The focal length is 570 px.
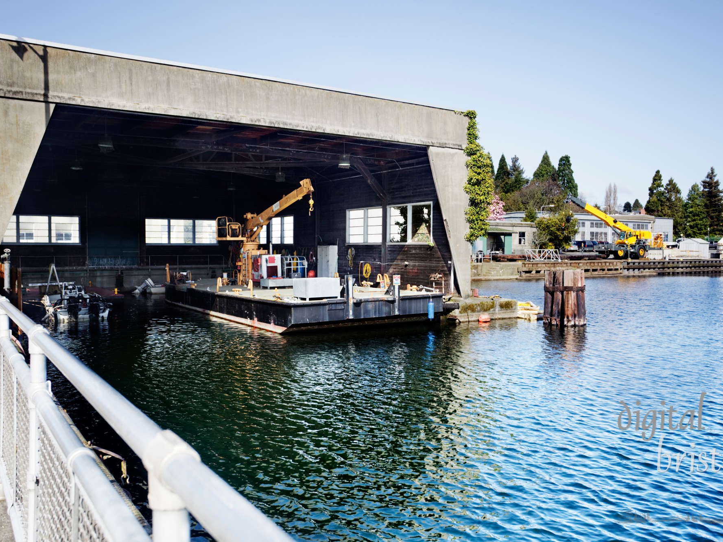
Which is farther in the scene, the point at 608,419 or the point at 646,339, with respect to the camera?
the point at 646,339

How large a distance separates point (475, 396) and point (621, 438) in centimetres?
332

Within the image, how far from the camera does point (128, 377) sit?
45.2 ft

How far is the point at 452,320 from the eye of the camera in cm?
2347

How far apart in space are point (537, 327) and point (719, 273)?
4859 cm

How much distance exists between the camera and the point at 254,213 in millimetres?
39347

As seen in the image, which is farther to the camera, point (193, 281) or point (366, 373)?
point (193, 281)

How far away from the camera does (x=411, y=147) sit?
23.7 metres

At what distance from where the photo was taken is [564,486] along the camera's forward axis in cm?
816

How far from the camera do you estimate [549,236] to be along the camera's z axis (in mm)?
58589

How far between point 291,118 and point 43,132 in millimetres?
7611

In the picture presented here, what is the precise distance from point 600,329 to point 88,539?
74.6 ft

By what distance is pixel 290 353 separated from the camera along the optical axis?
663 inches

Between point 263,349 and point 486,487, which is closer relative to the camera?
point 486,487

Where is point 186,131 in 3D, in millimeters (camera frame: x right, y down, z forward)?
(-6489, -5208, 21472)

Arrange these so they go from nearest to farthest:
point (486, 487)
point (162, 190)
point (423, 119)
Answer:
point (486, 487) < point (423, 119) < point (162, 190)

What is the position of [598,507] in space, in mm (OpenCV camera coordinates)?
(3142, 3140, 7561)

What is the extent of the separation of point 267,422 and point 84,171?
27575 millimetres

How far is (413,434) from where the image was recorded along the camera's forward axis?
1025 cm

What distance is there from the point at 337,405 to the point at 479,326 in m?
12.2

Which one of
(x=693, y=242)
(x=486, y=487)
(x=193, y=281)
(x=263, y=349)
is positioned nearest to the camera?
(x=486, y=487)

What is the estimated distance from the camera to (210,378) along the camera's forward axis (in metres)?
13.8

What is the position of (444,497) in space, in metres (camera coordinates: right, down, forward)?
(1.14, 3.11, 7.86)
